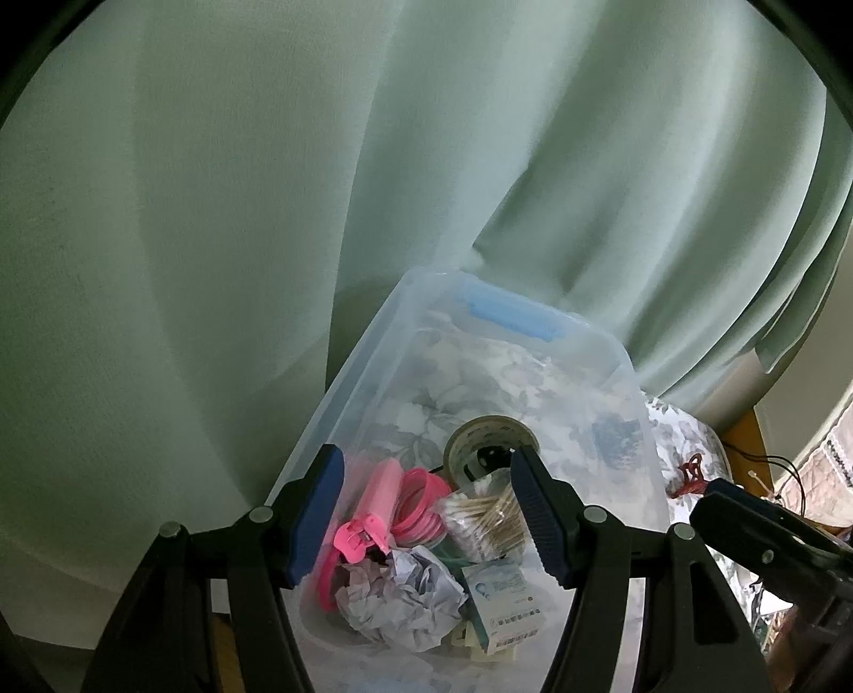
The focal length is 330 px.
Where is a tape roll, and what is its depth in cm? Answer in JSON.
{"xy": [491, 435], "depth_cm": 30.8}
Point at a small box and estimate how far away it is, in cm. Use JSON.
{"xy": [501, 608], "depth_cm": 18.4}
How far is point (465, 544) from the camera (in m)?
0.21
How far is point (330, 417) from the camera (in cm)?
16.0
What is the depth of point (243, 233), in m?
0.14
